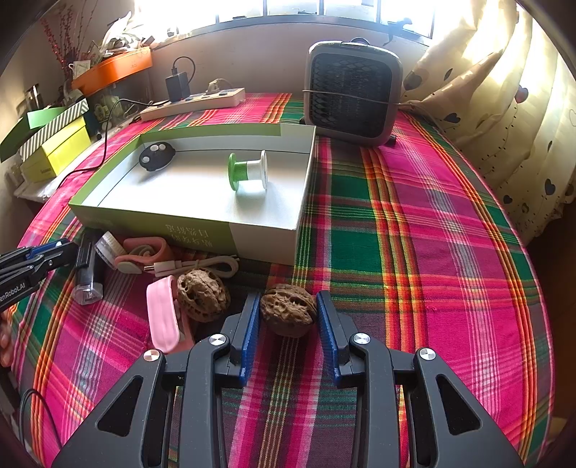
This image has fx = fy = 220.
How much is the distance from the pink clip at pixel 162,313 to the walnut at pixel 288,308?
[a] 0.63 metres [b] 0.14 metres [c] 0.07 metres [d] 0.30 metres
[c]
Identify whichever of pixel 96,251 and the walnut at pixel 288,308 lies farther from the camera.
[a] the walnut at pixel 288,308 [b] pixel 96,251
[b]
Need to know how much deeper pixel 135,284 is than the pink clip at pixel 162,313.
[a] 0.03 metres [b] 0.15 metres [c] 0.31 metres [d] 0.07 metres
[a]
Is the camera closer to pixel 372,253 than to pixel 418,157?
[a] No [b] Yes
[b]
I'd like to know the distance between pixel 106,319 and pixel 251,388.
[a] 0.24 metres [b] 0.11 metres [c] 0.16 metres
[b]
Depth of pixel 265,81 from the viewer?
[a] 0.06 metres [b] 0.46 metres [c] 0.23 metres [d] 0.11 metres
[b]
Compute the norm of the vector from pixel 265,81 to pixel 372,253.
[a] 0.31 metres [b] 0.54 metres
[b]
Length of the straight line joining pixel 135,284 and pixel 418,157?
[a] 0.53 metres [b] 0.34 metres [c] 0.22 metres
[b]
